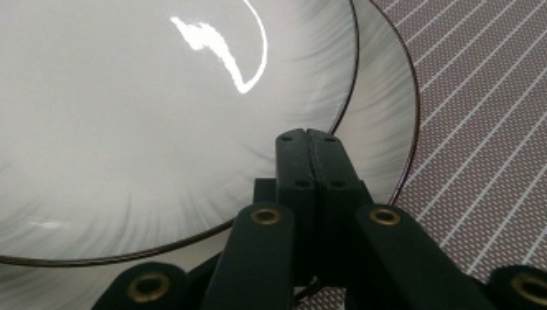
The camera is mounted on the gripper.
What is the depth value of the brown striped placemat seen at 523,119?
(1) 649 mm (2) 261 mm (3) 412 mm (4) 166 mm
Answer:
4
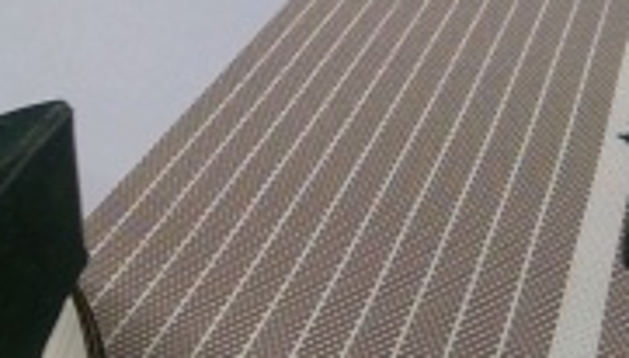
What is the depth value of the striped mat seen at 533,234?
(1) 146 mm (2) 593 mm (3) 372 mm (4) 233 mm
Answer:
4
